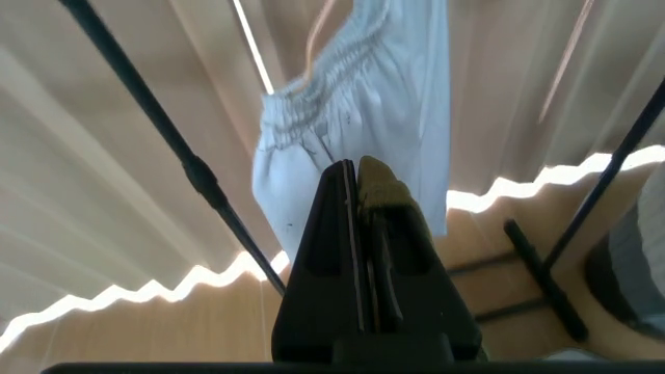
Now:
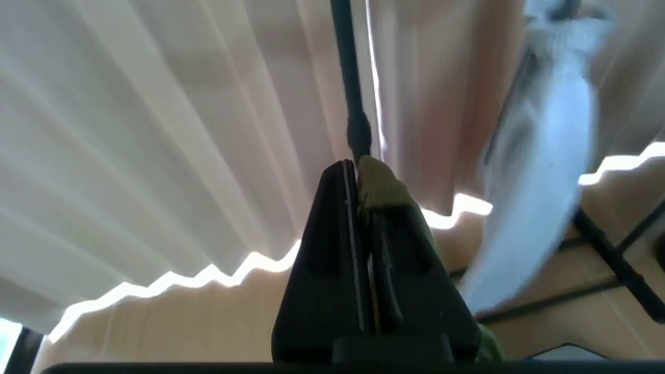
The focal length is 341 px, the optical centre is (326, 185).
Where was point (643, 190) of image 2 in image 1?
[578, 206]
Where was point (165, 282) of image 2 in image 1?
[109, 295]
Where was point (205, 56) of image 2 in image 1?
[98, 85]
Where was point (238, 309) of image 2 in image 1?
[178, 323]
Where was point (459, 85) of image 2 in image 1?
hidden
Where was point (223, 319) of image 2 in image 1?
[163, 333]
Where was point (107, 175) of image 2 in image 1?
[23, 195]
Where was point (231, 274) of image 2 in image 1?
[172, 290]
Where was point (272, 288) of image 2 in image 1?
[218, 302]
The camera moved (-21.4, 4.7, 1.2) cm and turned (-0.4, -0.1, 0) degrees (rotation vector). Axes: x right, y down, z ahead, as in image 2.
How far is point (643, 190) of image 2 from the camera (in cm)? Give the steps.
Match in image 1: (578, 206)
Lens distortion: too large to triangulate
Depth by eye: about 114.8 cm
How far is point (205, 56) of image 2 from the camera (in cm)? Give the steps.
Match in image 1: (98, 85)
Lens distortion: small
Without the rotation = (98, 85) rotated by (0.4, 0.1, 0) degrees = (98, 83)
Parallax in x = 98 - 205 = -107 px
Pixels from centre = 98 - 326 = -228 px
Depth = (focal length * move right - pixels from centre * move ahead) / parallax = (341 * (-21.4) - (-228) * 1.2) / (-107) = (-7297.4 - (-273.6)) / (-107) = -7023.8 / (-107) = 65.6 cm
